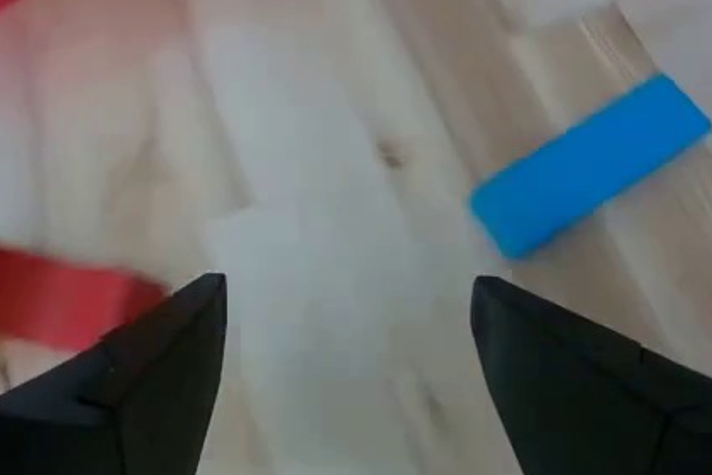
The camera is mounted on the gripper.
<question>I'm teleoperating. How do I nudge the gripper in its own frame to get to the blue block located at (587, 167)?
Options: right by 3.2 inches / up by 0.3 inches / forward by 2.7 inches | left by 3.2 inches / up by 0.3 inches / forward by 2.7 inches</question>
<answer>right by 3.2 inches / up by 0.3 inches / forward by 2.7 inches</answer>
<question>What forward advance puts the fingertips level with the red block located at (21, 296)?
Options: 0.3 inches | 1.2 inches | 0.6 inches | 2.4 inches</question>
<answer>2.4 inches</answer>
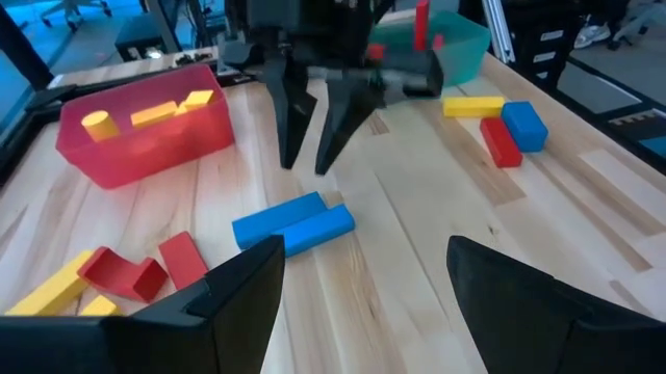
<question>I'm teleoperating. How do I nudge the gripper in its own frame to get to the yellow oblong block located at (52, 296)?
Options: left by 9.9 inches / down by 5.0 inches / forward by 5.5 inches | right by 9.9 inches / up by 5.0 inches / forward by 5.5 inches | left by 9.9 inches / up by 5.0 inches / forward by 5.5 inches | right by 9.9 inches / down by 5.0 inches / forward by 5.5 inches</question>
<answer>left by 9.9 inches / down by 5.0 inches / forward by 5.5 inches</answer>
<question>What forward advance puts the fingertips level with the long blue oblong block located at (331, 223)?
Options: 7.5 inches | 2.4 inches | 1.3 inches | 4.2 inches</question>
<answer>7.5 inches</answer>
